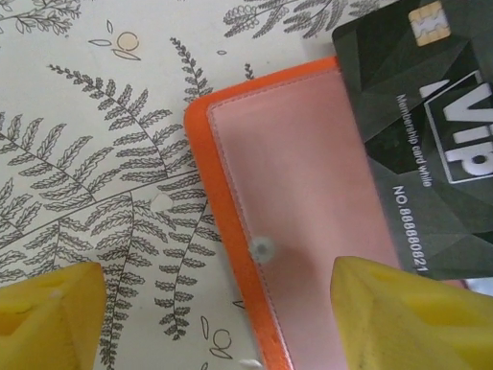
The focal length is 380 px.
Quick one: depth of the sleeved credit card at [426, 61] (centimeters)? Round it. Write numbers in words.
eleven centimetres
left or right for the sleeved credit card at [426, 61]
right
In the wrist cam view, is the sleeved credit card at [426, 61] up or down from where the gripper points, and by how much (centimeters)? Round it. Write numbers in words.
up: five centimetres
